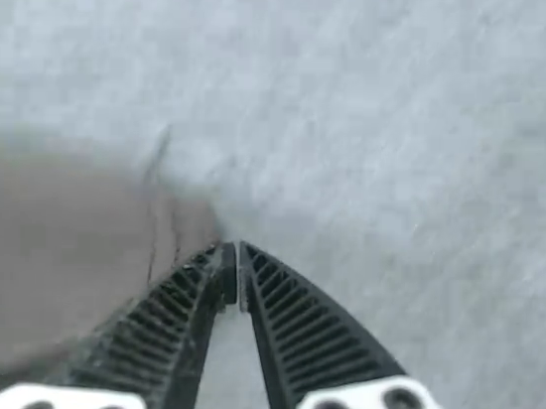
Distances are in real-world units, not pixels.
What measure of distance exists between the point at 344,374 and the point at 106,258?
0.095m

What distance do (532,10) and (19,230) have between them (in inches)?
7.68

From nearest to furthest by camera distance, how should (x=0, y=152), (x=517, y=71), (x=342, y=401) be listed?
1. (x=342, y=401)
2. (x=0, y=152)
3. (x=517, y=71)

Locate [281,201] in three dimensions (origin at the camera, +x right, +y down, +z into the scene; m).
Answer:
(0.003, -0.001, 0.157)

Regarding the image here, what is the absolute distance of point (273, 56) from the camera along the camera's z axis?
153 millimetres

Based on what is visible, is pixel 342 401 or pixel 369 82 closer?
pixel 342 401

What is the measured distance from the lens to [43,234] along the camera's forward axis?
0.147 metres

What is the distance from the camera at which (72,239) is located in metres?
0.148

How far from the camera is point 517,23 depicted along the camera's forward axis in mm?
165

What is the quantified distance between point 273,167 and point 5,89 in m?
0.090

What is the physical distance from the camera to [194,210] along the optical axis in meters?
0.153

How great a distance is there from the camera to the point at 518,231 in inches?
6.73

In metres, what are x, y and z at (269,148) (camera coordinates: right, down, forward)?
(-0.001, -0.019, 0.155)

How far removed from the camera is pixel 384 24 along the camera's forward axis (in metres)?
0.158

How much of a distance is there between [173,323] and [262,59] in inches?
3.70

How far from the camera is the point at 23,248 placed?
0.146 m

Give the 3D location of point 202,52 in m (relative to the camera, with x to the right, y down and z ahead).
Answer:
(-0.024, -0.051, 0.150)

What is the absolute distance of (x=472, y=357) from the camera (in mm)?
172

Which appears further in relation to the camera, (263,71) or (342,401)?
(263,71)

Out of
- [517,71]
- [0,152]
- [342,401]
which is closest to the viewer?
[342,401]

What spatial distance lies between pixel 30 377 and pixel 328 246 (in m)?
0.110

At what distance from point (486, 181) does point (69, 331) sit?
15.5cm
